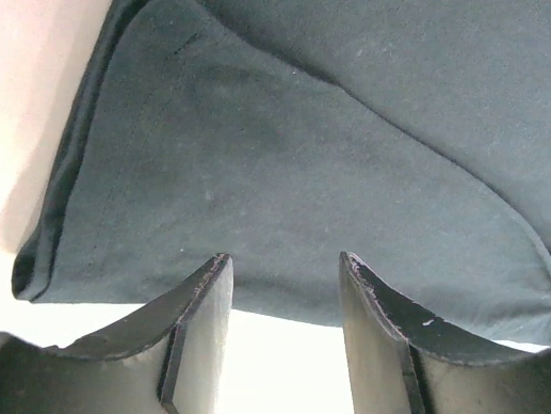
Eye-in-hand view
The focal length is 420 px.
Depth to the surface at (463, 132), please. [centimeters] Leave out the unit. 21.5
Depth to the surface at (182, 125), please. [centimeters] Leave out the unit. 15.0
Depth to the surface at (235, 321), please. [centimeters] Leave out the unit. 23.5
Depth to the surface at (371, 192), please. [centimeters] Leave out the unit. 21.3
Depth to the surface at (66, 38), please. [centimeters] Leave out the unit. 12.3
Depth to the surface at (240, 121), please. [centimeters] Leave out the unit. 15.9
